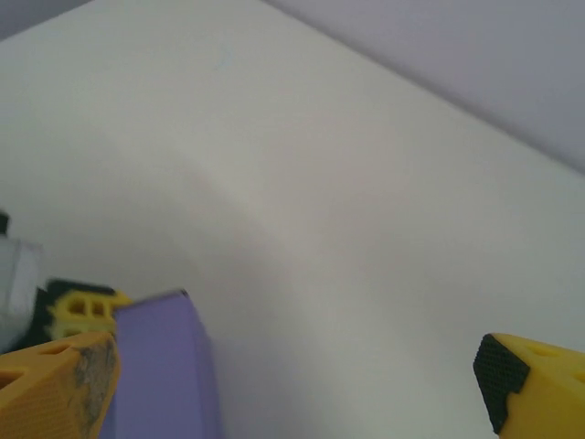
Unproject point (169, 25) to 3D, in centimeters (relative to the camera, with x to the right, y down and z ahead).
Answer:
(-18.7, -29.0, 53.0)

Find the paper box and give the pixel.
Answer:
(165, 367)

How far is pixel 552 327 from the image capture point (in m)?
0.307

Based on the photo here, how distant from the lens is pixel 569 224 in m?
0.361

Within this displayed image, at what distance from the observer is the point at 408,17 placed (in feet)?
1.382

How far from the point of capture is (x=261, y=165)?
0.393m

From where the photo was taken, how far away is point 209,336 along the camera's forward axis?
298 millimetres

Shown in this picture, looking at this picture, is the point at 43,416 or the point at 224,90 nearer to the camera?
the point at 43,416

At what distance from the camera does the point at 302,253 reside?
0.339 metres

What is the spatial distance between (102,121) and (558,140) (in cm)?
52.5

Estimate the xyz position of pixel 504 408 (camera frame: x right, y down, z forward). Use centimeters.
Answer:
(4.9, 4.4, 8.2)

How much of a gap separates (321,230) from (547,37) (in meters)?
0.284

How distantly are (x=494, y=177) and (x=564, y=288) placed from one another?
13.0 centimetres

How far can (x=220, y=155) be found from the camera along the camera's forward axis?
399 millimetres

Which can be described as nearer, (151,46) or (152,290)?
(152,290)

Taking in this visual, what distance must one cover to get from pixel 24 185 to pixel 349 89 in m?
0.391

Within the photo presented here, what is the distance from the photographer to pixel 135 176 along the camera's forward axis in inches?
15.02
